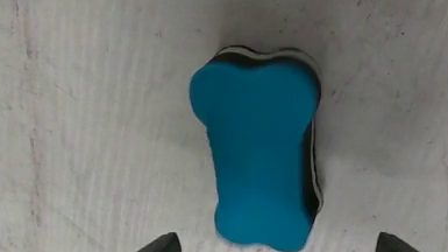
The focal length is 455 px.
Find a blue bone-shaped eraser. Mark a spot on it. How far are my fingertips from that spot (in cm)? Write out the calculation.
Where the fingertips would meet: pixel (276, 246), depth ≈ 14.9 cm
Blue bone-shaped eraser: pixel (256, 159), depth ≈ 15.8 cm
Ahead = object depth - fingertip depth = 15.8 - 14.9 = 0.9 cm
Right of the fingertips ≈ -0.7 cm
Down from the fingertips ≈ -2.9 cm
Distance = √(ahead² + right² + down²) = √(0.9² + (-0.7)² + (-2.9)²) = 3.1 cm
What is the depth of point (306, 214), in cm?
16.9
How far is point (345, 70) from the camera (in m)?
0.16
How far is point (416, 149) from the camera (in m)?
0.17
